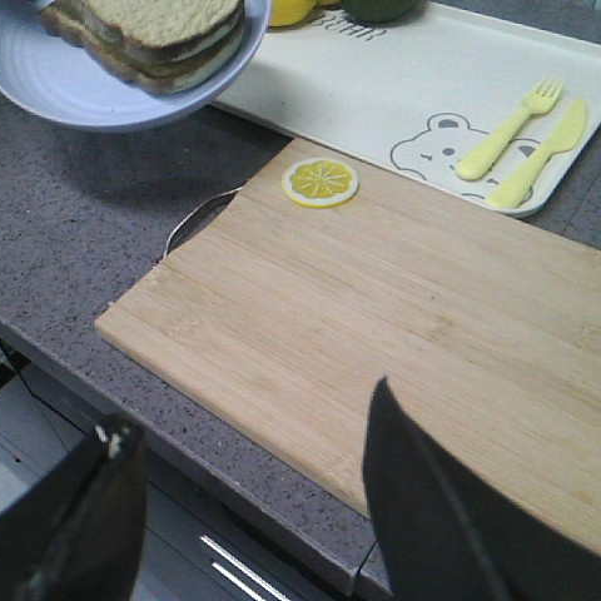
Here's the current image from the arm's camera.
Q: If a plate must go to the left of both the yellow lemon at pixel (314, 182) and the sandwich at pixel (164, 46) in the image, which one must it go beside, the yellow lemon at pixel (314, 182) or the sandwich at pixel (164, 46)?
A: The sandwich.
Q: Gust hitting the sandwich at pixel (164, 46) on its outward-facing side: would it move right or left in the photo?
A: Right.
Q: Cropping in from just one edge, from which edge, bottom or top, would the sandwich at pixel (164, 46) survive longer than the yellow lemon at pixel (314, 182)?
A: Bottom.
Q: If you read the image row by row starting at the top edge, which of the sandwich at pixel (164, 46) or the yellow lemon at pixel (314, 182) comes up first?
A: The sandwich.
